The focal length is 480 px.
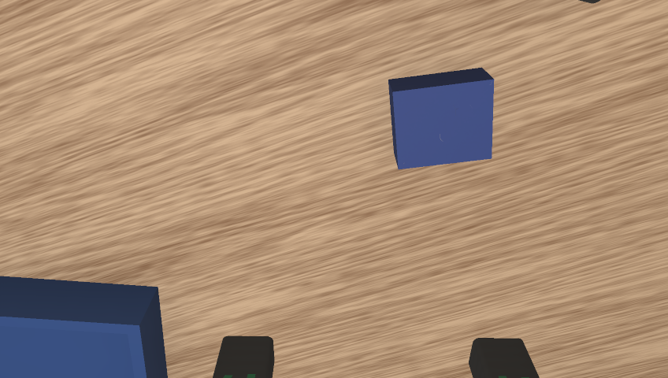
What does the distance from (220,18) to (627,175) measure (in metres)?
0.160

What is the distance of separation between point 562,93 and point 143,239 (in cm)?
17.0

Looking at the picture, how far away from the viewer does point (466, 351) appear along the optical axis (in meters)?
0.231

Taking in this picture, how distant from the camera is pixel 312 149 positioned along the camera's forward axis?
0.590 feet

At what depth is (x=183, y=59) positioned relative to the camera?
0.537ft

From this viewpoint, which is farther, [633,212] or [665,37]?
[633,212]

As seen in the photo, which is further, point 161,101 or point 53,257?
point 53,257

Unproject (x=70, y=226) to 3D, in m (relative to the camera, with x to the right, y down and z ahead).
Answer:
(-0.107, 0.015, 0.196)

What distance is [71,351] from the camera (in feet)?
0.741

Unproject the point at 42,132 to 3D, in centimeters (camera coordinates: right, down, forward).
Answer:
(-10.6, -2.1, 17.6)

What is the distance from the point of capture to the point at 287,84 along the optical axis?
16.8cm

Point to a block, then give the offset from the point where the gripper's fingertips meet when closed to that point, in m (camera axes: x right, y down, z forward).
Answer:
(442, 117), offset (0.027, -0.060, 0.048)

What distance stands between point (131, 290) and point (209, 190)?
6.1cm

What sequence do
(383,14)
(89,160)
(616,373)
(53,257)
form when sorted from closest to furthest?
(383,14) → (89,160) → (53,257) → (616,373)

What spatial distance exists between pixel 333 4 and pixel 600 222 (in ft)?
0.447

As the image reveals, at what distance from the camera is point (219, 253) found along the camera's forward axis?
7.97 inches

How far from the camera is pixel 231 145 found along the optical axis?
17.9cm

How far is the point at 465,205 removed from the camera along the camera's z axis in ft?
0.628
